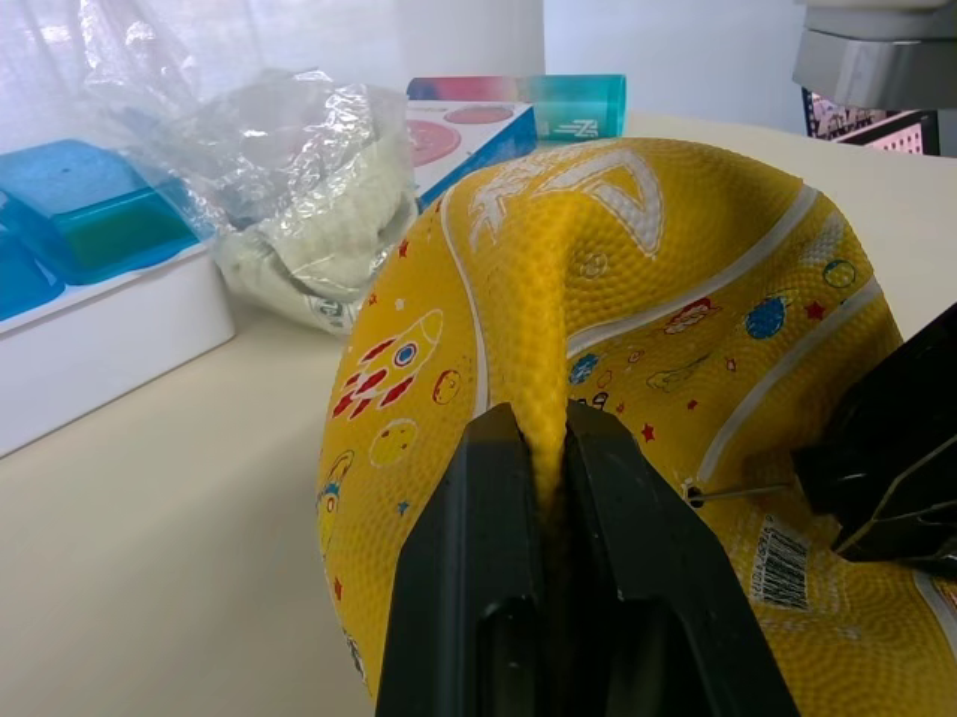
How far away does the barcode label seen at x=779, y=575 sit from the point where this was shot (inches)? Round it.
Estimated at 6 inches.
Tell me if the barcode label seen at x=779, y=575 would slide into a 1 inch opening without touching the sides.
Yep
